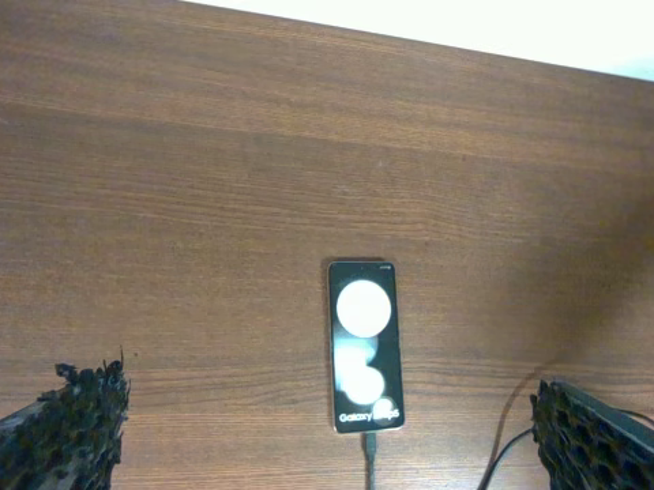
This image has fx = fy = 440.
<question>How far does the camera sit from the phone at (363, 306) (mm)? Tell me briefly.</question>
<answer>The phone at (363, 306) lies at roughly 449 millimetres from the camera.</answer>
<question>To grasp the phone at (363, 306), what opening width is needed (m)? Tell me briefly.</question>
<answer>In reality, the phone at (363, 306) is 0.069 metres wide.</answer>
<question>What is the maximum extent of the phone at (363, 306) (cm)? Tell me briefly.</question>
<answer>The length of the phone at (363, 306) is about 16.5 centimetres.</answer>
